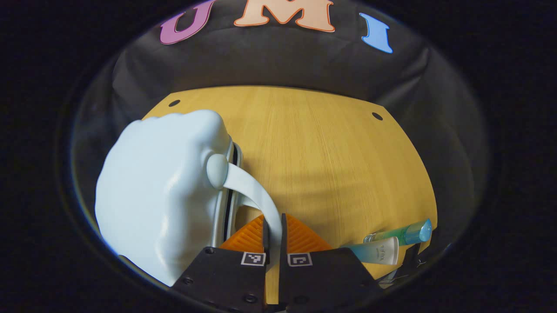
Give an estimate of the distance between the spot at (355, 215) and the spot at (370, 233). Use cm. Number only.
5.9

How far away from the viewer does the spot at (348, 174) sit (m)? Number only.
0.272

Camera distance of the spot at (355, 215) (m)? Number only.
0.216

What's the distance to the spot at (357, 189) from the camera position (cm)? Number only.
25.0

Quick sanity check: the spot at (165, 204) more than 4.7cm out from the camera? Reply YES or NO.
YES.

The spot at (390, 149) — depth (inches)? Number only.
13.0

